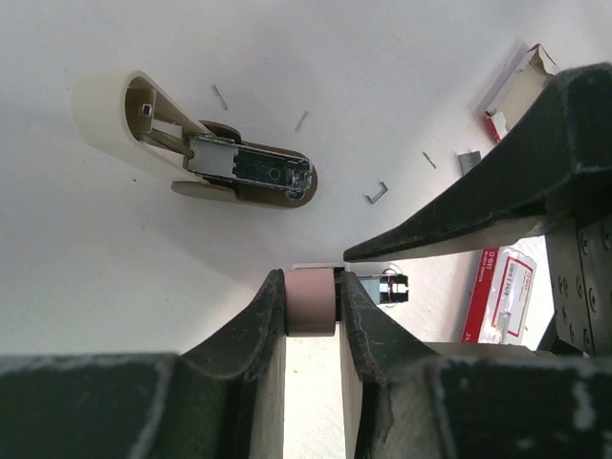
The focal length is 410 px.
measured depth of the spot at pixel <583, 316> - 11.1cm
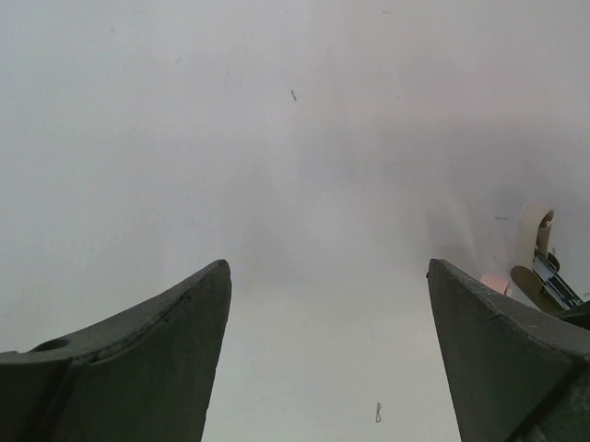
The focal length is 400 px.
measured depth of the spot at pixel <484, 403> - 9.2cm
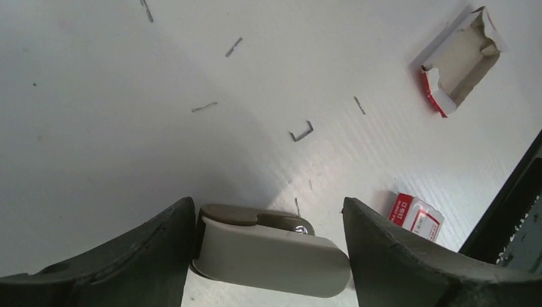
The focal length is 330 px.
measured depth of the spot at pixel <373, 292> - 10.2cm
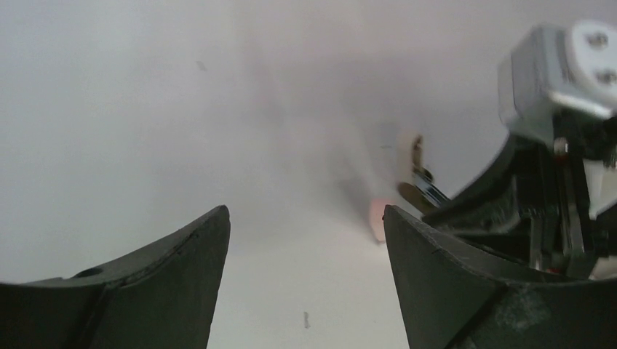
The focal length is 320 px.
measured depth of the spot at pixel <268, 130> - 32.0cm
